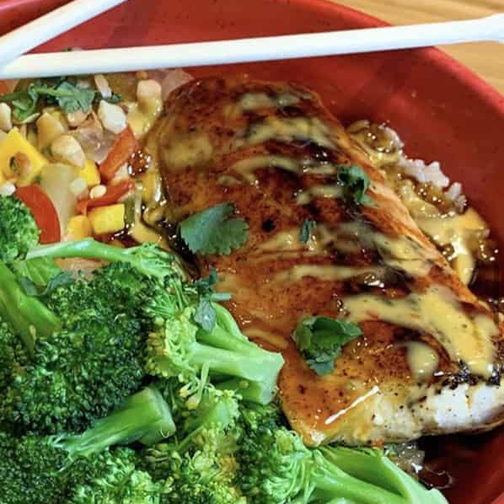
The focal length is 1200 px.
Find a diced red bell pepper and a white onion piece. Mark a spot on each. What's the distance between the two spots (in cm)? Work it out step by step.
Diced red bell pepper: pixel (41, 211), depth ≈ 38.0 cm
White onion piece: pixel (61, 190), depth ≈ 38.9 cm
Gap in the image plane ≈ 0.9 cm
Depth gap = 38.9 − 38.0 = 0.9 cm
Total distance = √(gap in the image plane² + depth gap²) = √(0.9² + 0.9²) = 1.3 cm
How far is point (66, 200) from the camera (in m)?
0.390
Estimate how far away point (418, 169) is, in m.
0.412
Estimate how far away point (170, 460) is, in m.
0.317
